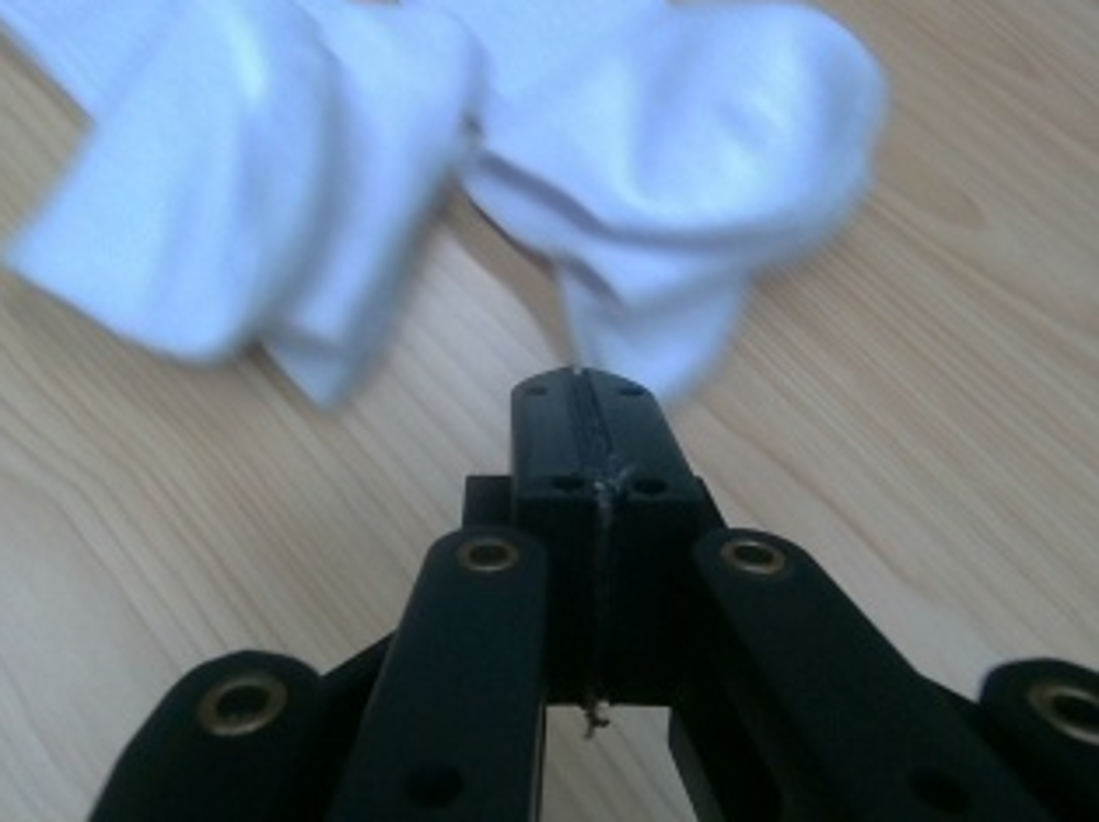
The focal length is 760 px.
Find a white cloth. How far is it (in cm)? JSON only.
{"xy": [684, 120], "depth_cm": 16.5}
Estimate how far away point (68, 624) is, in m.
0.13
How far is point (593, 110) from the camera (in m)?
0.17
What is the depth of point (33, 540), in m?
0.14
